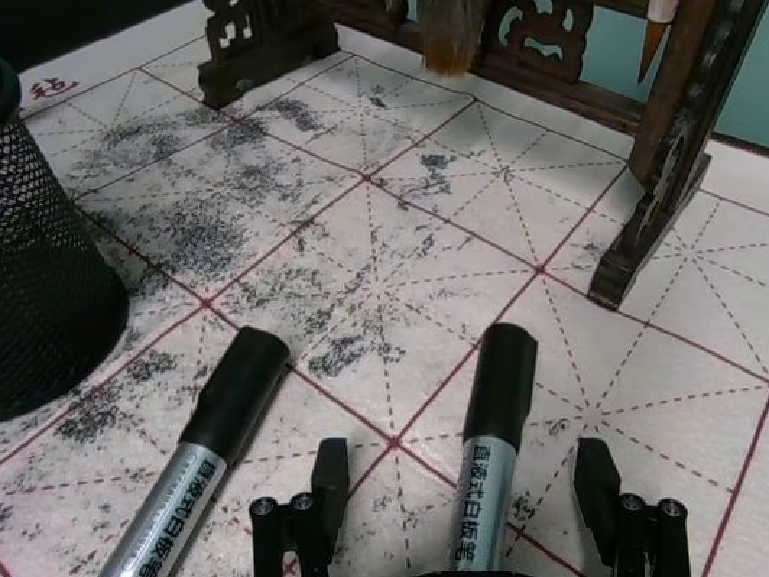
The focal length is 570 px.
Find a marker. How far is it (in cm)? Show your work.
Pixel: (234, 398)
Opposite edges: (162, 472), (209, 499)
Apparent size = √((209 − 162)² + (499 − 472)²) = 54 px
Actual size ≈ 1.7 cm
Depth = focal length × actual size ÷ apparent size = 570 × 1.7 ÷ 54 = 17.9 cm
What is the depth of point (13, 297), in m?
0.178
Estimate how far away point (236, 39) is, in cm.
33.0
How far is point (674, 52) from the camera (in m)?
0.201
